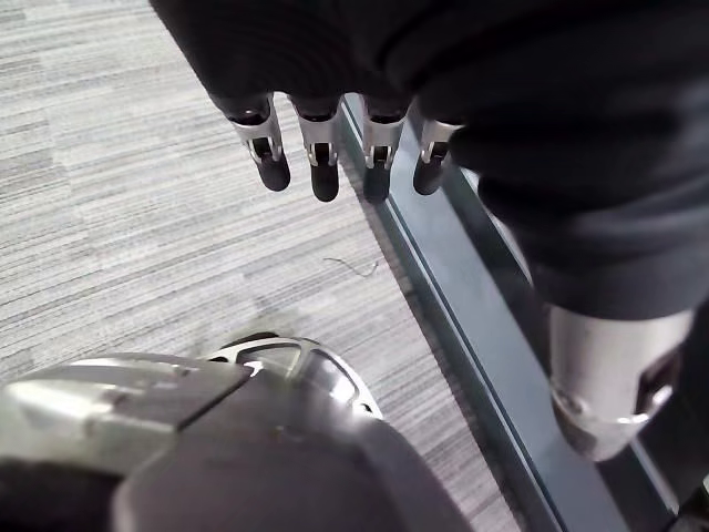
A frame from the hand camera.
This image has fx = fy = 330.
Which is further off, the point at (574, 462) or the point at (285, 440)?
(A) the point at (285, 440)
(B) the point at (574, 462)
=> (B) the point at (574, 462)
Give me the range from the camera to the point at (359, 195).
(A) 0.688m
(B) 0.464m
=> (A) 0.688m
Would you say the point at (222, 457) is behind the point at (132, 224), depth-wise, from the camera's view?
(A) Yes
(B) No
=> (B) No
